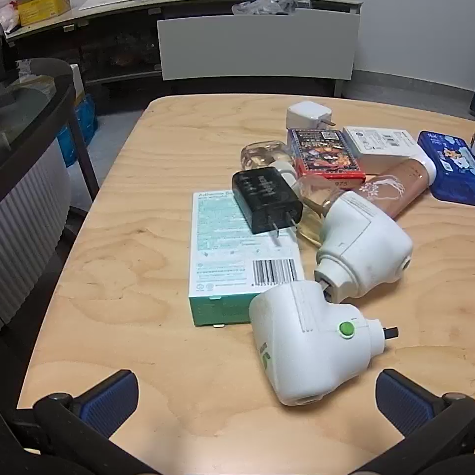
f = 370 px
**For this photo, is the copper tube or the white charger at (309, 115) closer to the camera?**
copper tube

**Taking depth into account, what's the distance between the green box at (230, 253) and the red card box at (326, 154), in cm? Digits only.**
16.7

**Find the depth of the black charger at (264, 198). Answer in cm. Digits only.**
23.3

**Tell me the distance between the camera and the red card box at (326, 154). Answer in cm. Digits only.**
33.0

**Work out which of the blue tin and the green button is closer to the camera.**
green button

